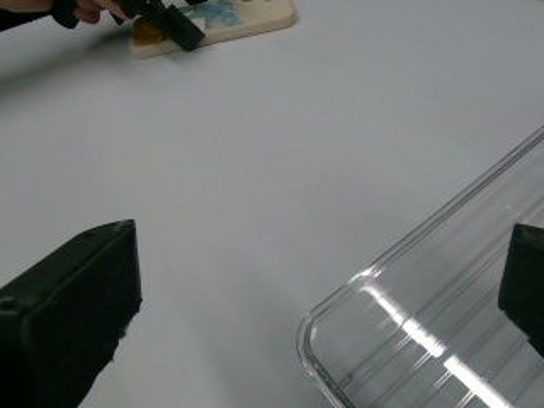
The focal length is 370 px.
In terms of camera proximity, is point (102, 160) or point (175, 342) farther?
point (102, 160)

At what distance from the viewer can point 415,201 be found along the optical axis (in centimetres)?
20.7

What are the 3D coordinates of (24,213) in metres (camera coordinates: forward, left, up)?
(0.258, 0.170, -0.006)

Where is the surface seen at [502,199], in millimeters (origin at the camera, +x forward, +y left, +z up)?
(198, -126, 2)

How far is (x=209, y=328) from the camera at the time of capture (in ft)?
0.595

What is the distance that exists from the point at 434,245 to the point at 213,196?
133mm

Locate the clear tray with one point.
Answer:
(461, 291)

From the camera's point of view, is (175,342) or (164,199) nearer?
(175,342)

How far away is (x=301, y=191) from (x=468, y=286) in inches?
4.08

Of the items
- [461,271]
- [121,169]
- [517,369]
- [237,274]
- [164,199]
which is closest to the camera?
[517,369]

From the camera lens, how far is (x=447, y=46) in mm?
297

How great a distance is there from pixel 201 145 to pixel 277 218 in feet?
0.303

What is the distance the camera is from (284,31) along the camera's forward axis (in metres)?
0.356

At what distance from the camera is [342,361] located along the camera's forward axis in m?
0.161

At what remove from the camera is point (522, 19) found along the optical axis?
304 mm

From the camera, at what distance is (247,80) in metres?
0.314

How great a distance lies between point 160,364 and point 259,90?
0.704ft

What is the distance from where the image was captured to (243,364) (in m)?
0.168
